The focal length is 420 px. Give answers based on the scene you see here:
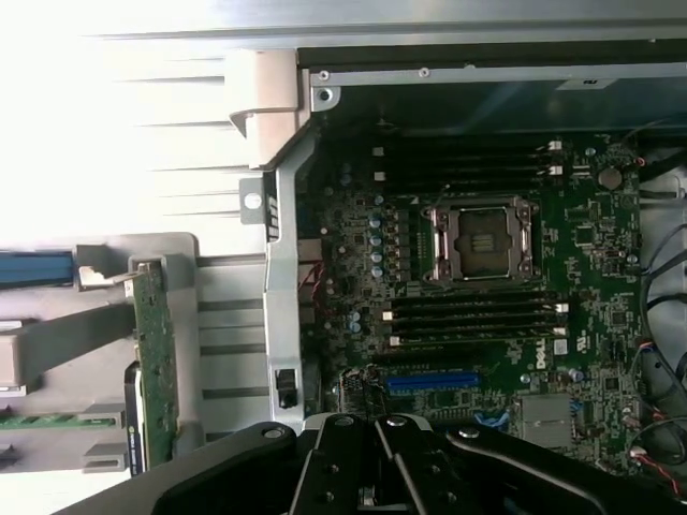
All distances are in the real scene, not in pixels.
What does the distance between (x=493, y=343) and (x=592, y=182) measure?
0.16 metres

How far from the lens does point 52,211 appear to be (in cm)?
37.1

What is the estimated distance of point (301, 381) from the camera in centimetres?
21.2

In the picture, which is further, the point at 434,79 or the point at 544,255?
the point at 544,255

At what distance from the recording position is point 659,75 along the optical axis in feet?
0.70

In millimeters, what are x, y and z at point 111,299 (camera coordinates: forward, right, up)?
(368, -203, -33)

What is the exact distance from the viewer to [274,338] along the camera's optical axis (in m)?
0.21

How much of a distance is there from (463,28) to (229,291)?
311mm

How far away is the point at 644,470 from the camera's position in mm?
372

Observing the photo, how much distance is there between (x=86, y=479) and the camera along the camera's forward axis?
14.87 inches

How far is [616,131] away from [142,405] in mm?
438

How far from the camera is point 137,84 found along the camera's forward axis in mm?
368

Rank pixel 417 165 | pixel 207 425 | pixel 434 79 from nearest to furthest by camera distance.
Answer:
pixel 434 79, pixel 417 165, pixel 207 425

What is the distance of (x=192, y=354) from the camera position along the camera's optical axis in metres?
0.37

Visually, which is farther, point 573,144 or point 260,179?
point 573,144

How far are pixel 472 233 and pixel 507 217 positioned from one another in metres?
0.03

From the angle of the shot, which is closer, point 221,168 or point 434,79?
point 434,79

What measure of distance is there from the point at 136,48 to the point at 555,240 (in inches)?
15.83

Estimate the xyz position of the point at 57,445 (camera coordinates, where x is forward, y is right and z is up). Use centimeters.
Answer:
(37.1, -25.4, -16.3)

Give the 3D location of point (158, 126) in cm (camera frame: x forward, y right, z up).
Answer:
(37.0, -16.2, 12.0)

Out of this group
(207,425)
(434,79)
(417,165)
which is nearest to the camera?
(434,79)

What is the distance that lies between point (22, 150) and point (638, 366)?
0.58m

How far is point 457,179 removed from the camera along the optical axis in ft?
1.18
